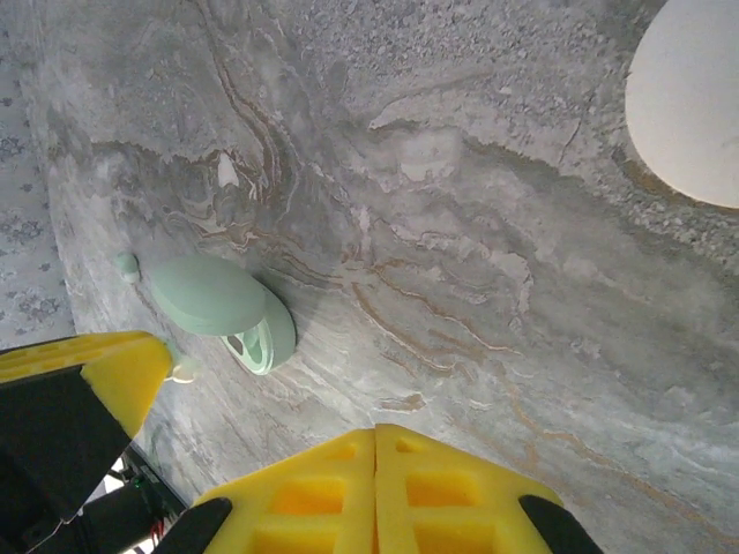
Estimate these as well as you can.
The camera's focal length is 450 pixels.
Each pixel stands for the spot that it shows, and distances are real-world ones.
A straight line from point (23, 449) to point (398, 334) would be 13.5 cm long.
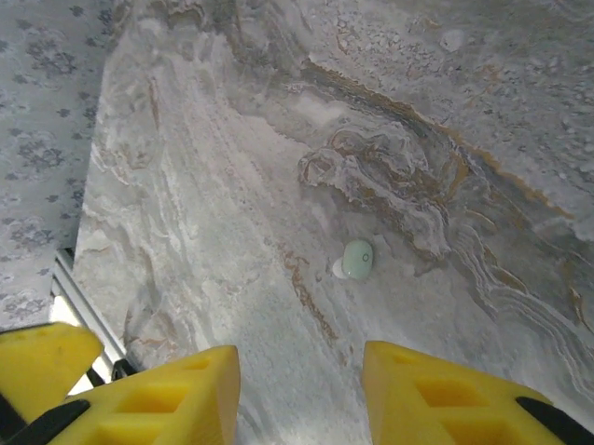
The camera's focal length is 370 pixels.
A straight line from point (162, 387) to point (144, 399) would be 0.4 cm long.
